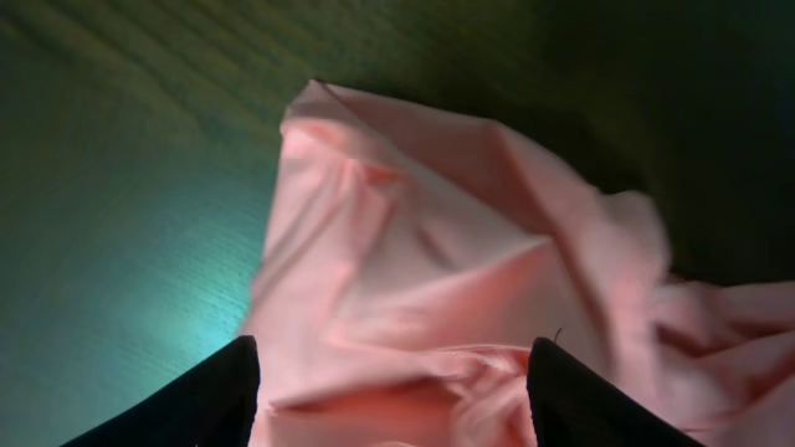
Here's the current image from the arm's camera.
**Horizontally speaking, is the pink cloth at [451, 250] right of the tool tip? Write 1 for yes and 0 for no.**
1

**What's the remaining forward stroke to the pink cloth at [451, 250]?**
7.0 centimeters forward.

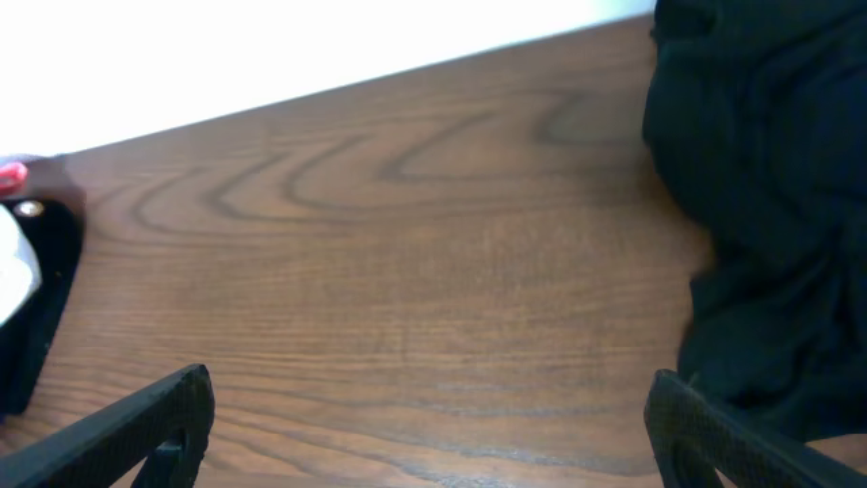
**Horizontally speaking, is the black garment at [756, 113] right of the tool tip? Write 1 for yes and 0 for no.**
1

**What's the remaining forward stroke to the black garment at [756, 113]?**
20.9 centimeters forward.

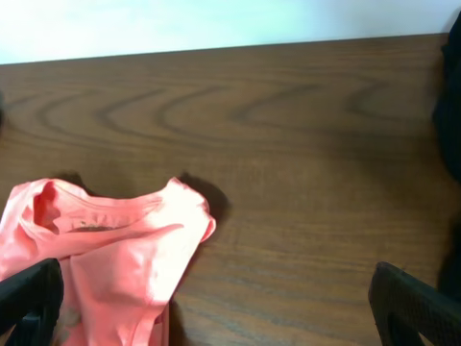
**Horizontally speaking, is the pink cloth at [121, 243] right of the tool tip? Write 1 for yes and 0 for no.**
0

**What's the remaining forward stroke to the pink cloth at [121, 243]?**
20.2 centimeters forward.

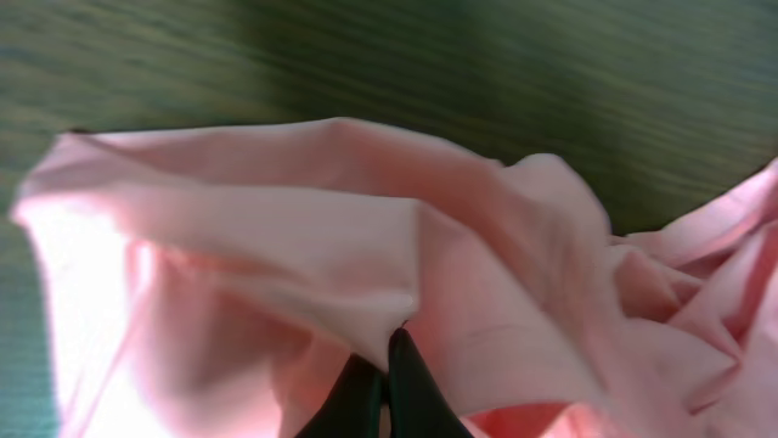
**Horizontally speaking, is the pink cloth at [247, 247] right of the tool tip? Write 1 for yes and 0 for no.**
0

**What's the remaining forward stroke to the pink cloth at [247, 247]?**
2.7 centimeters forward.

